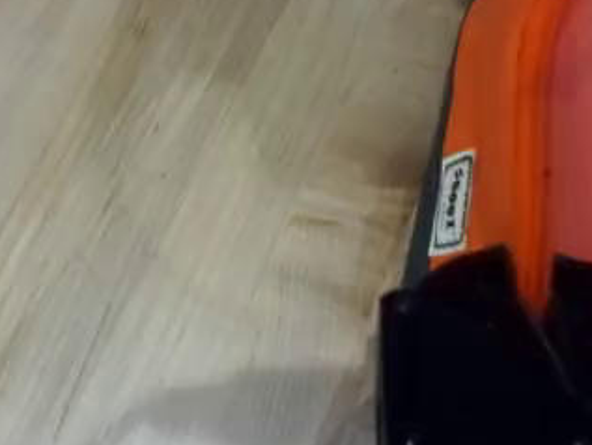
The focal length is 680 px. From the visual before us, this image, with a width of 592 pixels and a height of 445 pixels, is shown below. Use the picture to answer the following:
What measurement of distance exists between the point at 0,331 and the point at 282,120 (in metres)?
0.142

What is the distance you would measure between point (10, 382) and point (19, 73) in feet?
0.442

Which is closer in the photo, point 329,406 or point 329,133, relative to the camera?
point 329,406

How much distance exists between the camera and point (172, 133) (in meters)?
0.300

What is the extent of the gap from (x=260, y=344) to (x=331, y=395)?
3.4 centimetres

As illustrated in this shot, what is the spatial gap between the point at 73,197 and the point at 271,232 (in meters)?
0.086

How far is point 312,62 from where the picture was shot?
30.2 centimetres

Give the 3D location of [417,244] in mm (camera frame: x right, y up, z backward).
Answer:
(49, -9, -269)

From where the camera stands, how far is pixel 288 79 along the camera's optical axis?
0.987 ft

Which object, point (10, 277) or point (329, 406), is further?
point (10, 277)

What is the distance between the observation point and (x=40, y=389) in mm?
275

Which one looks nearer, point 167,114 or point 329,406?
point 329,406

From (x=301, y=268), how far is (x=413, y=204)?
0.053m

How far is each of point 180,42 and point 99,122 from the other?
5.1 cm

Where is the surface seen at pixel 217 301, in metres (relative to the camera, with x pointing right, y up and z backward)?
(-0.031, -0.032, -0.276)

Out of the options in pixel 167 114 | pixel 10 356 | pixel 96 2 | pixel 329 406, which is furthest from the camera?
pixel 96 2

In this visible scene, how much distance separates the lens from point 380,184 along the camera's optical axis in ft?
0.926

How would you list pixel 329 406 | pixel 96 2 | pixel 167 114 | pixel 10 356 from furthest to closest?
pixel 96 2 → pixel 167 114 → pixel 10 356 → pixel 329 406

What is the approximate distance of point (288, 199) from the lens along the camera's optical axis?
0.936ft

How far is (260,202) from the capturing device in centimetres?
28.6

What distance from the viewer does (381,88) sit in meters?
0.294

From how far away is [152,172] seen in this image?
0.296 m

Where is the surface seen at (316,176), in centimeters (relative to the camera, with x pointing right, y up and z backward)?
(0.9, 1.9, -28.6)
